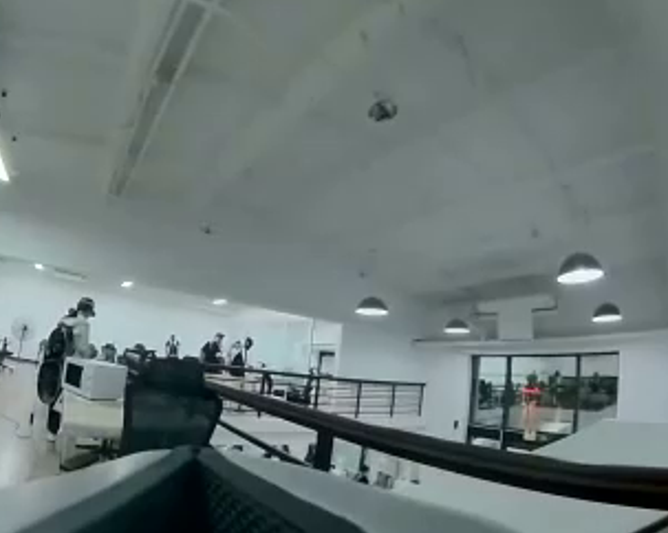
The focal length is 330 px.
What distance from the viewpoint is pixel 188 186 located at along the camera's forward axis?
171.44 inches

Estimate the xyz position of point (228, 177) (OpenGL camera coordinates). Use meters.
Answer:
(-1.326, 1.202, -4.196)

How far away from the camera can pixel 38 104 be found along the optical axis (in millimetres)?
2263

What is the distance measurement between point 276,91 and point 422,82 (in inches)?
50.53

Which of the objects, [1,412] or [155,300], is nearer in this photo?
[1,412]

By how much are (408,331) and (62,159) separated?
650.7 centimetres

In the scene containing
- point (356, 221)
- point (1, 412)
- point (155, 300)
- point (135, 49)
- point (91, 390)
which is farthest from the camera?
point (356, 221)

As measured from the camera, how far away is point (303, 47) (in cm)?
252.3

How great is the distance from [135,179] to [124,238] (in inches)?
35.44

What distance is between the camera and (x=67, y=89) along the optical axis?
223.9 centimetres

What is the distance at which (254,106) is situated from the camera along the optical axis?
10.200 feet

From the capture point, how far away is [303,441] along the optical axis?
5.82 m

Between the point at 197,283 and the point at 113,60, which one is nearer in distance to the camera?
the point at 113,60

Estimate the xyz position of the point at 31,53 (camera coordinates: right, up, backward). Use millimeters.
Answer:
(-2282, 1910, -1748)

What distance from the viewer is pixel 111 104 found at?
2596 millimetres

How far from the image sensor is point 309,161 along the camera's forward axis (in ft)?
12.92

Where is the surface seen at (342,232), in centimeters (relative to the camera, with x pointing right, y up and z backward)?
(14.8, 54.3, -554.3)

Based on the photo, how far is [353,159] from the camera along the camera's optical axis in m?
3.89

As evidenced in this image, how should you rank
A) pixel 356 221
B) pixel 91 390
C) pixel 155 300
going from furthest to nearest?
1. pixel 356 221
2. pixel 155 300
3. pixel 91 390

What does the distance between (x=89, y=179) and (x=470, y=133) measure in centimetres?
472.2

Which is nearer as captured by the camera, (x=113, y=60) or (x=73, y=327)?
(x=113, y=60)

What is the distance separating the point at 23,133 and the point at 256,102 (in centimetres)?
272.7

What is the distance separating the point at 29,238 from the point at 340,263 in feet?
16.58
